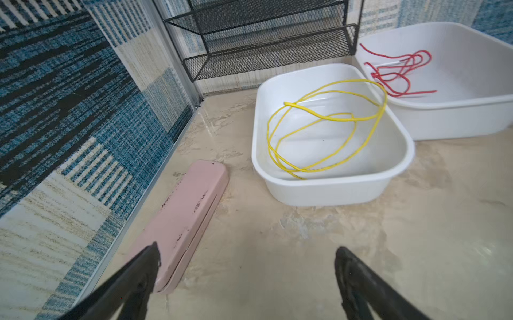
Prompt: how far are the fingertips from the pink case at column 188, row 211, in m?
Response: 0.157m

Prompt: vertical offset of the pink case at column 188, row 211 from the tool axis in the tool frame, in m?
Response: Down: 0.077m

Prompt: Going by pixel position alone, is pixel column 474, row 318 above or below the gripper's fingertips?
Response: Below

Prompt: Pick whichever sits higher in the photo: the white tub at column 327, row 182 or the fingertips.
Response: The white tub at column 327, row 182

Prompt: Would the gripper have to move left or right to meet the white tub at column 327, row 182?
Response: Right

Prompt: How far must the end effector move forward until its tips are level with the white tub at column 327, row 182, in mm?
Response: 76mm

